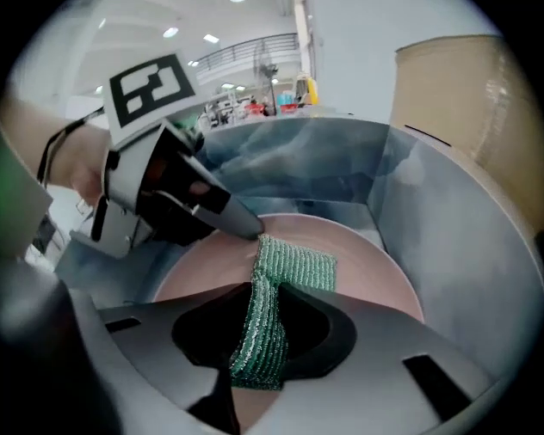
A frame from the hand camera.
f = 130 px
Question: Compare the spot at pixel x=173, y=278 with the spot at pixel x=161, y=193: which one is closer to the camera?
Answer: The closer one is the spot at pixel x=161, y=193.

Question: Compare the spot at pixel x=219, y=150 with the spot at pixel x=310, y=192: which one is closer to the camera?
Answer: The closer one is the spot at pixel x=219, y=150.

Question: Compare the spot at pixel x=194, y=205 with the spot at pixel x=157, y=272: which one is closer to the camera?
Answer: The closer one is the spot at pixel x=194, y=205.

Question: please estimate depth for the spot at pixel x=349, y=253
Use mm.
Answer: It's about 125 mm away.

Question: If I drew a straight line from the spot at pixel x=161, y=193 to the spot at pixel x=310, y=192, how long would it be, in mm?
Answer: Close to 196 mm.

